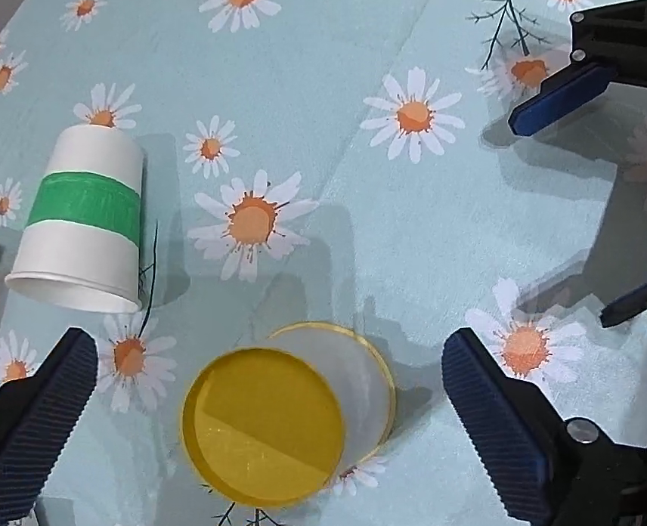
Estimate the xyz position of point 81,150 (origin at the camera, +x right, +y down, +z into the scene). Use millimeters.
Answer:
(-124, -57, 212)

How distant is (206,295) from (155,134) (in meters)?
0.108

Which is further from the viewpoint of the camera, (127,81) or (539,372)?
(127,81)

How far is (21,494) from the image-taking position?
0.233ft

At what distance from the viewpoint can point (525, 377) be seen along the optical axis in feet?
0.674

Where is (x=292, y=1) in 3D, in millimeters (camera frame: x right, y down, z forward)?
(-17, -168, 267)

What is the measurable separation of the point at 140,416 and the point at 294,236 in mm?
132

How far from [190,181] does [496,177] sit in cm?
16.9

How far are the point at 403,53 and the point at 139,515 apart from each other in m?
0.308

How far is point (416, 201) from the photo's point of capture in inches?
9.09

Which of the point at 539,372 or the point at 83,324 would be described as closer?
the point at 539,372

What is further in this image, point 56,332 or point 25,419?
point 56,332

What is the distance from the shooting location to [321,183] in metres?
0.242

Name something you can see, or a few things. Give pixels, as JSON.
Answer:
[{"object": "green band", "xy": [84, 215]}]

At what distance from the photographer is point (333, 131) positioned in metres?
0.245

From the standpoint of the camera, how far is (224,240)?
24.6cm

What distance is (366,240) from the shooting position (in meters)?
0.232

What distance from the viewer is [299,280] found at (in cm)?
23.5
